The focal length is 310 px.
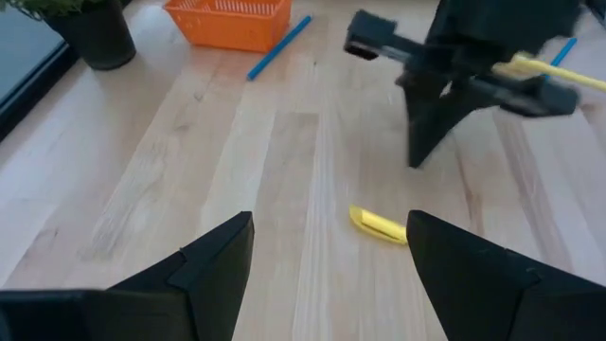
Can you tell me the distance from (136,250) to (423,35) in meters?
0.434

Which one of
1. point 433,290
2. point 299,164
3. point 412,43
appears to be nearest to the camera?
point 433,290

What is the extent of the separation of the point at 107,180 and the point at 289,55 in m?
0.265

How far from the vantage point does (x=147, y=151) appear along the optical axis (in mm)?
323

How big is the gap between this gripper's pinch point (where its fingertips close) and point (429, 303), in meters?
0.158

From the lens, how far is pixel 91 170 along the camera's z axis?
31.1cm

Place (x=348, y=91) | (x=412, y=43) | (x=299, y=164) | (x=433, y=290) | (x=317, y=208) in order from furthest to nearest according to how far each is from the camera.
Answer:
(x=348, y=91)
(x=299, y=164)
(x=317, y=208)
(x=412, y=43)
(x=433, y=290)

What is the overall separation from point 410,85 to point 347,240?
0.458ft

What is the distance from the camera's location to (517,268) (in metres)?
0.064

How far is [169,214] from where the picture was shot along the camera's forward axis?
27.6cm

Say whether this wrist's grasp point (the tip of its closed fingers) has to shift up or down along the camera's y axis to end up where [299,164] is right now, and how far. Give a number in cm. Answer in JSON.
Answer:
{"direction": "up", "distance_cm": 2.8}

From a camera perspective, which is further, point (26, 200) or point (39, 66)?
point (39, 66)

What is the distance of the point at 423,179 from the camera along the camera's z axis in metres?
0.286

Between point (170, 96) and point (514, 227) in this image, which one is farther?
point (170, 96)

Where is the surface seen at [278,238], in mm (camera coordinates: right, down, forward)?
(-22, 55, 259)

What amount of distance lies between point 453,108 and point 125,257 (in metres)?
0.294

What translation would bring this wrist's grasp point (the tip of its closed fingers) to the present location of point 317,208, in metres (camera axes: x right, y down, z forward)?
(0.001, 0.012, 0.164)

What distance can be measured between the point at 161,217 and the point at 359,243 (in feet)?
0.579

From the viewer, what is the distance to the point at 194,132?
1.102 feet

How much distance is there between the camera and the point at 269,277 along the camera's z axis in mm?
239

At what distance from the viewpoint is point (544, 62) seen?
0.379m

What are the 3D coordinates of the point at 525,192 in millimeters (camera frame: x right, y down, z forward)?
(198, 17, 273)

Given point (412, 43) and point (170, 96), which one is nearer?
point (412, 43)

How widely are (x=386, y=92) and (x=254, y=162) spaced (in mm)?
177

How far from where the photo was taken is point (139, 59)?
42.3 cm

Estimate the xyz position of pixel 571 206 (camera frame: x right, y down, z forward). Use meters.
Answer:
(0.231, 0.028, 0.263)

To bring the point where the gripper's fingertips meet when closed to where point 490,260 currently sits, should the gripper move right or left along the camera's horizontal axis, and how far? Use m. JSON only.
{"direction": "right", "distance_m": 0.031}
